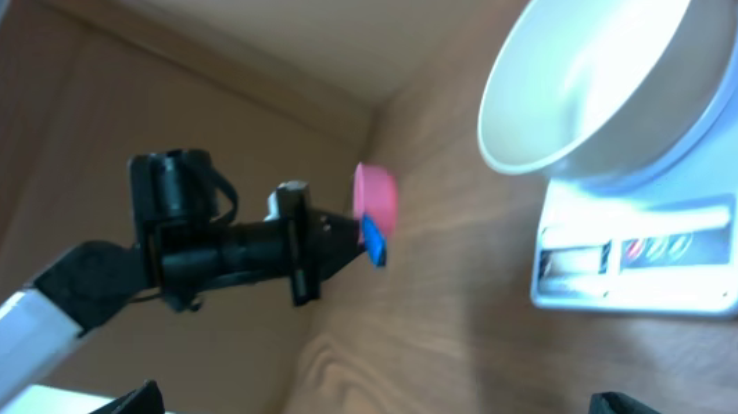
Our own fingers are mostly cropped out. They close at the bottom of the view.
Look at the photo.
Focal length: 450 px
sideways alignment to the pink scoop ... 0.007 metres left
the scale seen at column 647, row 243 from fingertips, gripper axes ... 0.162 metres right, then 0.041 metres down, then 0.181 metres forward
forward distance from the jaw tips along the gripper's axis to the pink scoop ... 0.301 metres
